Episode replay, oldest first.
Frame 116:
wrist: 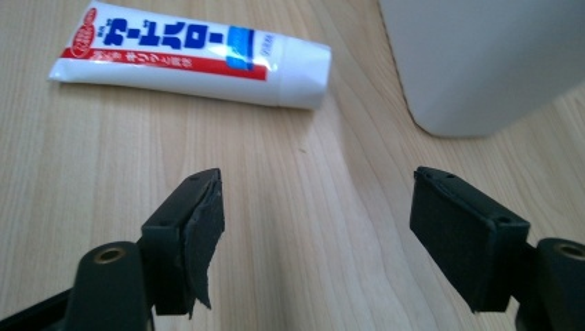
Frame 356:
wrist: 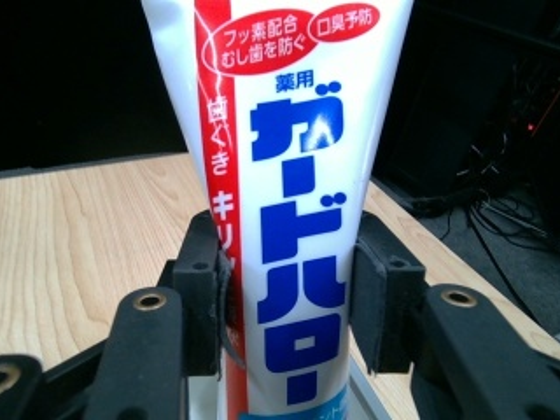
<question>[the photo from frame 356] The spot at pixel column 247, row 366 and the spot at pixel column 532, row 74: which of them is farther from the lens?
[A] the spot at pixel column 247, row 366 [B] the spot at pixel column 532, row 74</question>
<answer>[B] the spot at pixel column 532, row 74</answer>
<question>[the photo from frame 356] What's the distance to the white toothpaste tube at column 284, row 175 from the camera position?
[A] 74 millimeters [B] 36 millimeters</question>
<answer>[A] 74 millimeters</answer>
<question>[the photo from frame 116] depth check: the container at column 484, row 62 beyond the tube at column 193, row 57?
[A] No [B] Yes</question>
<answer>[A] No</answer>
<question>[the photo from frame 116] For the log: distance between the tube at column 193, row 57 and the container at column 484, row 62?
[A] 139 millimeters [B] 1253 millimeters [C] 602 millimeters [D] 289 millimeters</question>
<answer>[A] 139 millimeters</answer>
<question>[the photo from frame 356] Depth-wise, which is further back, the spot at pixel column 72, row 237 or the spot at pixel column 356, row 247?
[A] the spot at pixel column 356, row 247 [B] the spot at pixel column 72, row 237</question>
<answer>[B] the spot at pixel column 72, row 237</answer>
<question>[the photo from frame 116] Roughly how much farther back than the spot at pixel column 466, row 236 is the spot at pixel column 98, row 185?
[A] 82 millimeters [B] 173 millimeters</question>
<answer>[A] 82 millimeters</answer>
